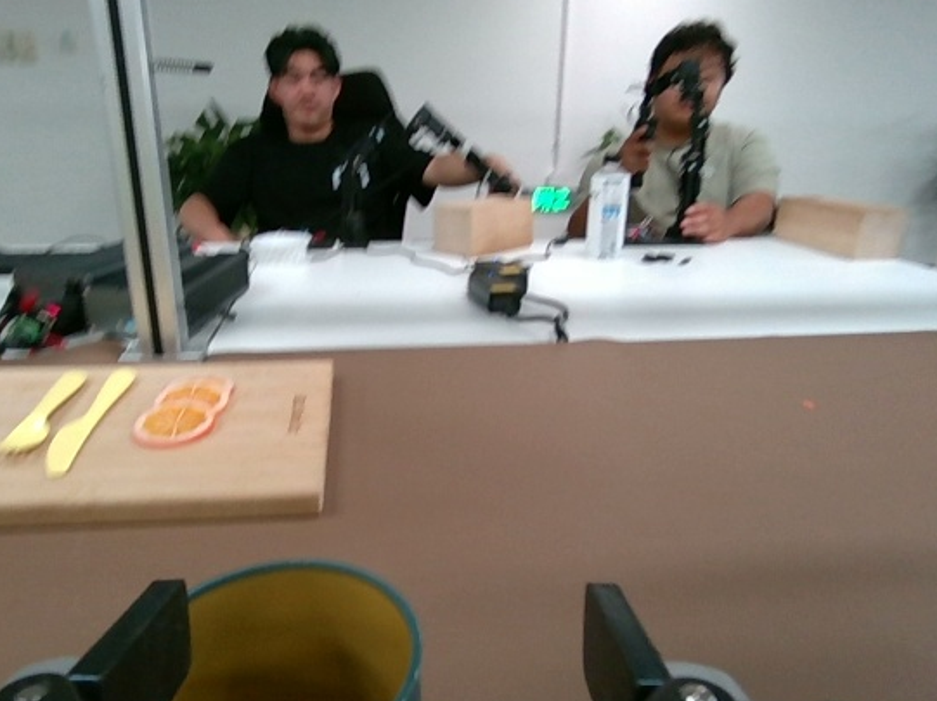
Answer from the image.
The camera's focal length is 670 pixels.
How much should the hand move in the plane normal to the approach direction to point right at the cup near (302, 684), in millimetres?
Move the gripper 30mm to the left and 43mm down.

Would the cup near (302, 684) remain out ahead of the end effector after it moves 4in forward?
no

